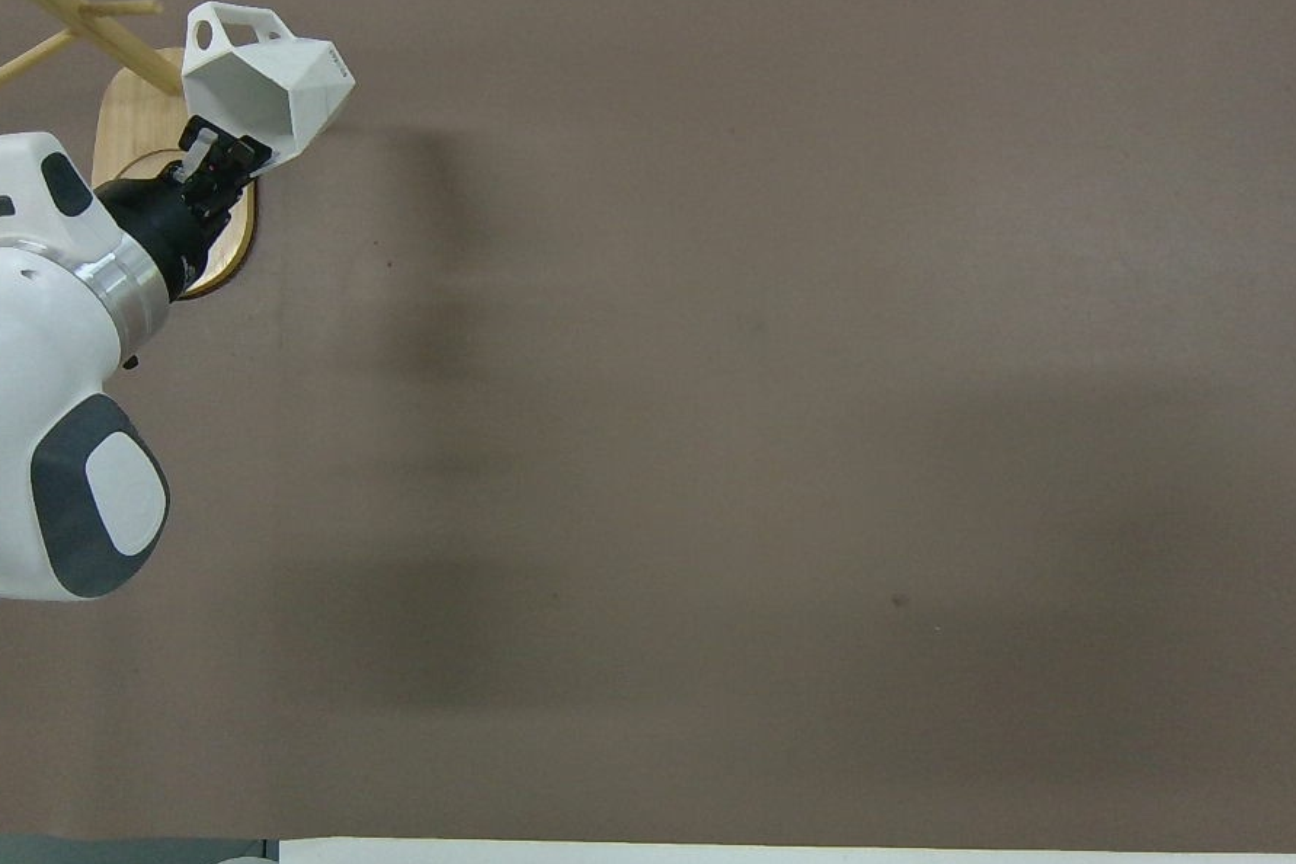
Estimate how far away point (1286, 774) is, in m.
0.829
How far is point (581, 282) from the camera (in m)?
0.856
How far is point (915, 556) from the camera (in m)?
0.842
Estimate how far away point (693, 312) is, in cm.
85.8
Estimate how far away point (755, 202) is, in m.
0.869
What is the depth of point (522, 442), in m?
0.846
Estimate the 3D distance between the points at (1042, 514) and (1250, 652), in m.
0.209
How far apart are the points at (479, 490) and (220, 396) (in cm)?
23.6
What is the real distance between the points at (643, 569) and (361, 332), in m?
0.316
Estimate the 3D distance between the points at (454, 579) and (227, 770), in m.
0.237
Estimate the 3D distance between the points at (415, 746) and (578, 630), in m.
0.164
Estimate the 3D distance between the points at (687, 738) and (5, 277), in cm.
58.3
